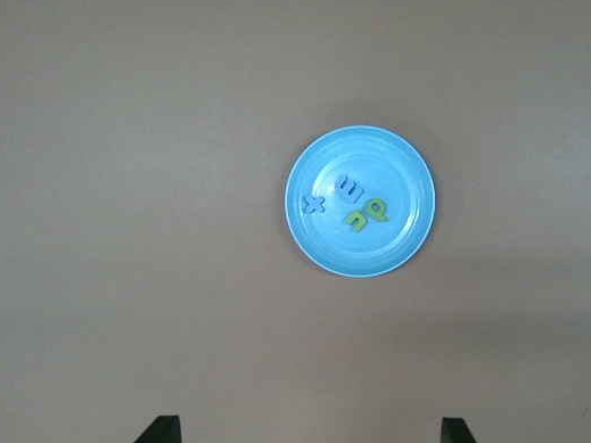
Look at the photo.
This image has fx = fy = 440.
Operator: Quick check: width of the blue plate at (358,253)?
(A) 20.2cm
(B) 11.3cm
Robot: A
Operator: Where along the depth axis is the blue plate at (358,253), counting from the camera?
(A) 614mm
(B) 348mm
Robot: A
